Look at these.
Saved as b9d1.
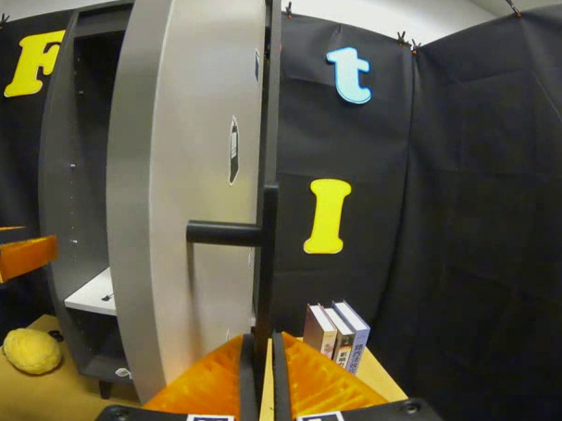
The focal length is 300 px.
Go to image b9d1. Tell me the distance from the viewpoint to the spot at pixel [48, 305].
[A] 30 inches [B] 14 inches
A
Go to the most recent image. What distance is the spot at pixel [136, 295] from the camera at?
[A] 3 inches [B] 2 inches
A
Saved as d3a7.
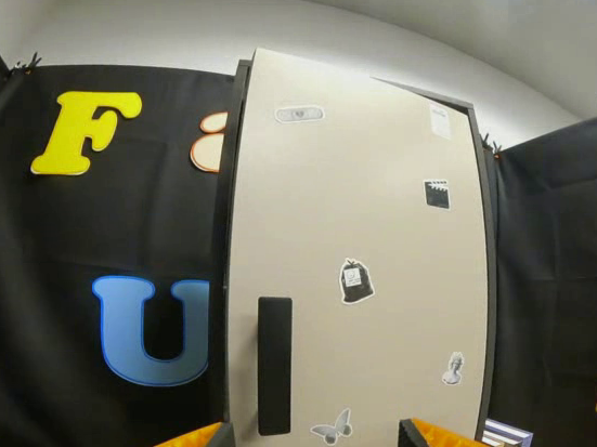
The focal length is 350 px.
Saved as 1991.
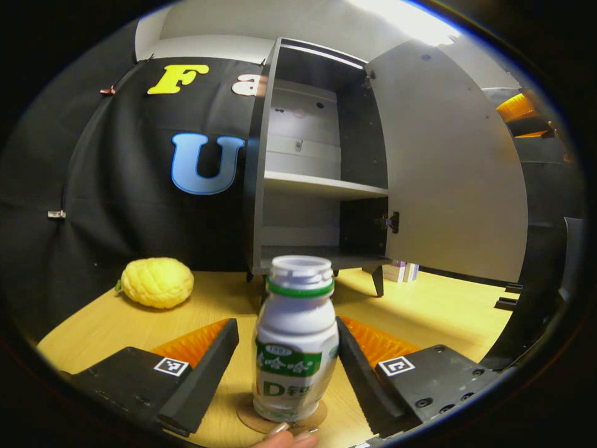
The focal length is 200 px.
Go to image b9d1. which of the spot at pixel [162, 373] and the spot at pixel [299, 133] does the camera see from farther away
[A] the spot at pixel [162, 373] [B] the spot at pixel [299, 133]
B
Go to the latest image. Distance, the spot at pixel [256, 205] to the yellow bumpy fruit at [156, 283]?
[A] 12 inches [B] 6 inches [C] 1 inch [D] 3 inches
A
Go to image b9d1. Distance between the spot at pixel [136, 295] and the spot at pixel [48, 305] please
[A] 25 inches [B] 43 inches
B
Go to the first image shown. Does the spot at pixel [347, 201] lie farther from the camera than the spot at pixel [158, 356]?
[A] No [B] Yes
B
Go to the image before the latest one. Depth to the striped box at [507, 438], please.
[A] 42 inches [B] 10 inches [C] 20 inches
C
